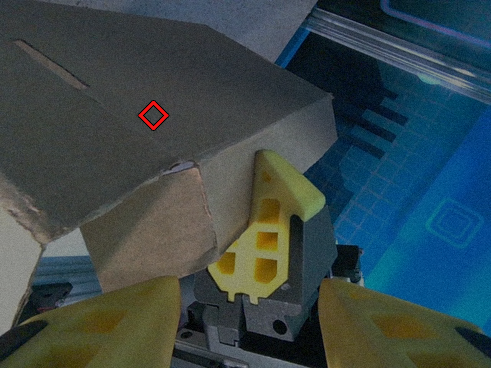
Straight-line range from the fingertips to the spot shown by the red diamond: 6.9cm.
